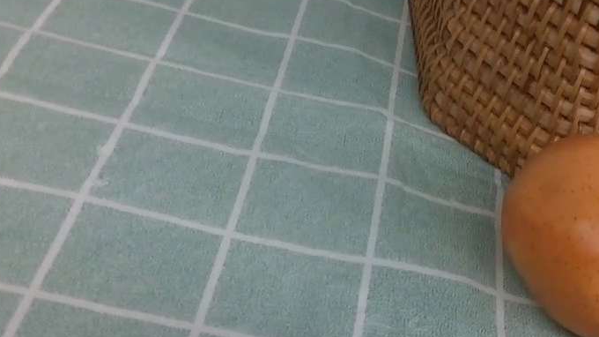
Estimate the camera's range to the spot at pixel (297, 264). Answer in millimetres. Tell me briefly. From where the picture was taken, the spot at pixel (297, 264) is about 261 mm away.
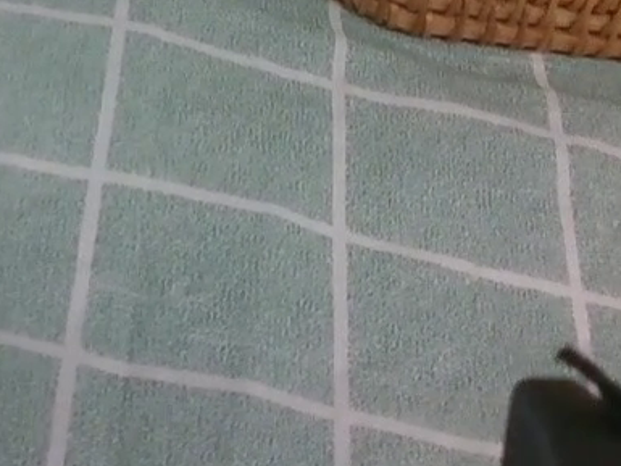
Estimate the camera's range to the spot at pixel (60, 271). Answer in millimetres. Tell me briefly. From where the picture was taken, the spot at pixel (60, 271) is about 250 mm away.
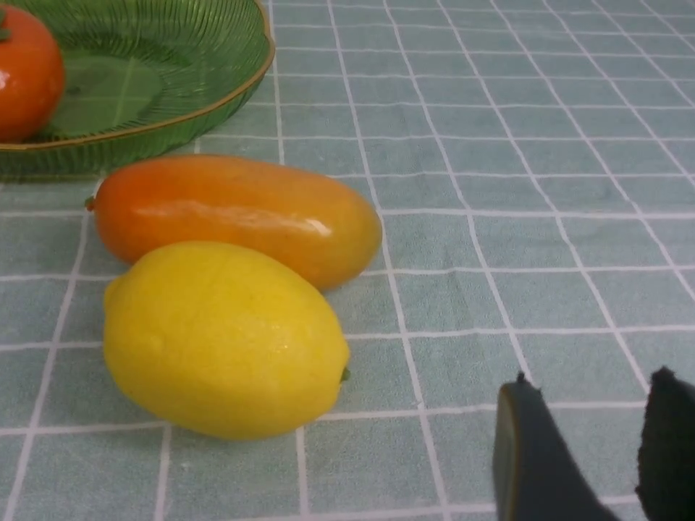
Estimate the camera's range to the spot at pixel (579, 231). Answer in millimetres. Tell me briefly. From where the picture was taken, the spot at pixel (579, 231) is about 348 mm away.
